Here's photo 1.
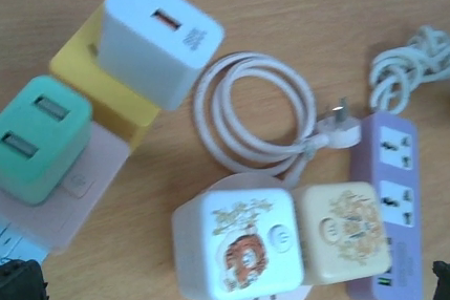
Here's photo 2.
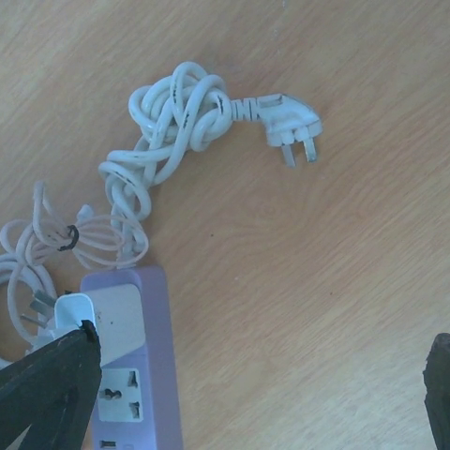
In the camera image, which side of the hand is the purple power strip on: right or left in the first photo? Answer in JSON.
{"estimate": "right"}
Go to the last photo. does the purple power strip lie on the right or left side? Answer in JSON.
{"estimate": "left"}
